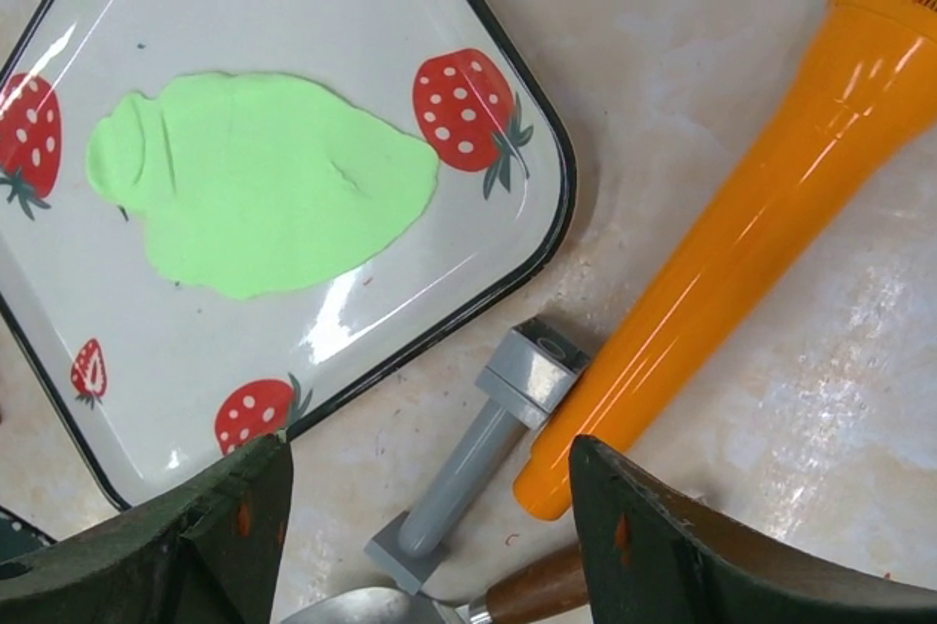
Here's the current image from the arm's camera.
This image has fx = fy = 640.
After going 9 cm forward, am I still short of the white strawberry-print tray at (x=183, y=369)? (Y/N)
Y
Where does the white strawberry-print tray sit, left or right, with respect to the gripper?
left
